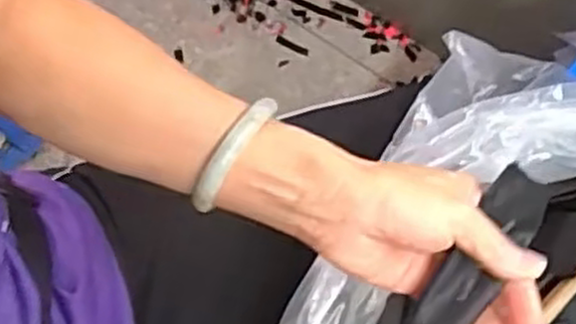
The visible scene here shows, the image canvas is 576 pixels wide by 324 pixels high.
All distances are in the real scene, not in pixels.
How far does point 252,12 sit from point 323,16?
116 millimetres

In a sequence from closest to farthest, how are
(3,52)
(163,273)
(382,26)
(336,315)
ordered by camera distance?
(3,52) < (336,315) < (163,273) < (382,26)

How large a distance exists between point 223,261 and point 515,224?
0.242 meters

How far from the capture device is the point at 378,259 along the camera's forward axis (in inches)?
15.77

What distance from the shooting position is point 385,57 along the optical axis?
1.179 m

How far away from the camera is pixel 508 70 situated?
1.964 ft

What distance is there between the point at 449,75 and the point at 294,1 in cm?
65.5

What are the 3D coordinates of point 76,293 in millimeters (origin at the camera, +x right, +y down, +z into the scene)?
(-116, 72, 433)

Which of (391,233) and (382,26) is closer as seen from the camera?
(391,233)

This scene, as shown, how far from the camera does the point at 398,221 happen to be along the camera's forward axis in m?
0.378

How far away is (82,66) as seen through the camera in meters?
0.386

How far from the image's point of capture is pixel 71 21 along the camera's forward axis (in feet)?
1.270

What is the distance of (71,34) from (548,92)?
0.291 metres

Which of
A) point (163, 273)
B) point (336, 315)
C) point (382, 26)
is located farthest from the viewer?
point (382, 26)

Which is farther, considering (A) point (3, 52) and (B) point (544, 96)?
(B) point (544, 96)

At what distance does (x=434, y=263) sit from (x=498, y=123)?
10.1cm

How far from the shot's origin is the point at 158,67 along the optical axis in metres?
0.397

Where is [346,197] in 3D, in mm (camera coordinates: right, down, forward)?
(29, 17, 380)

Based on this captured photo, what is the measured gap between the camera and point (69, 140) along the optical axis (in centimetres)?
40.1

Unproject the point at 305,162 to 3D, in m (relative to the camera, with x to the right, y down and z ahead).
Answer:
(0.009, 0.000, 0.387)

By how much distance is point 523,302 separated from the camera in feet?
1.325

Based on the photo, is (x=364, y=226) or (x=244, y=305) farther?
(x=244, y=305)

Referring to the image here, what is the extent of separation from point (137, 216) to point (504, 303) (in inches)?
10.81
